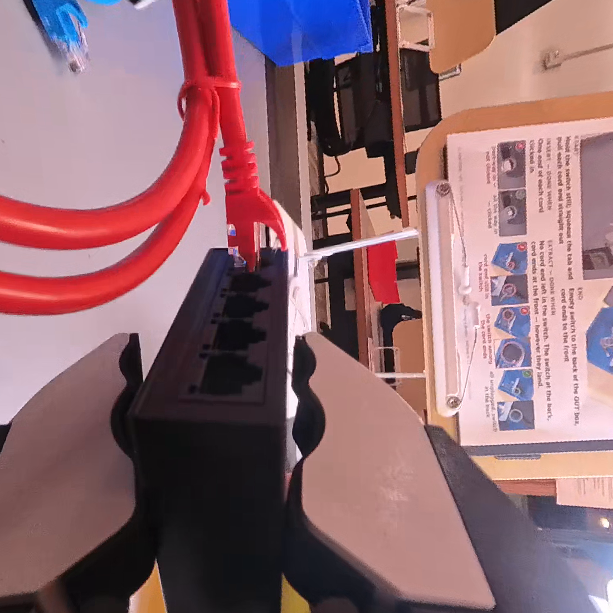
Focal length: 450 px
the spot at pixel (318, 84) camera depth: 257.4 centimeters
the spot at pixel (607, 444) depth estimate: 45.2 centimeters
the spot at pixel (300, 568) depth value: 7.0 centimeters
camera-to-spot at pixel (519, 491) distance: 245.2 centimeters
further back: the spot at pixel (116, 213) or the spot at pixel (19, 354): the spot at pixel (19, 354)
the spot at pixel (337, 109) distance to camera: 285.8 centimeters
